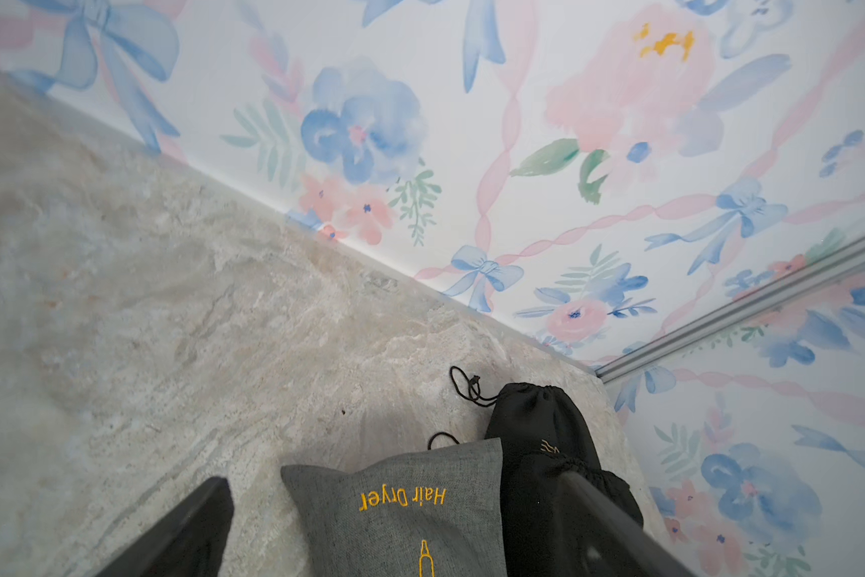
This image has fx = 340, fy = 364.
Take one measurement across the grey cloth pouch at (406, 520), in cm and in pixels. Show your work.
Actual size ~ 17.7 cm
Edges: (303, 526), (500, 516)
Apparent size = sqrt((500 - 303)**2 + (526 - 516)**2) = 197 px
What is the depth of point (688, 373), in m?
0.741
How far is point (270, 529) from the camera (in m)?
0.270
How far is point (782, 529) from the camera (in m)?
0.564
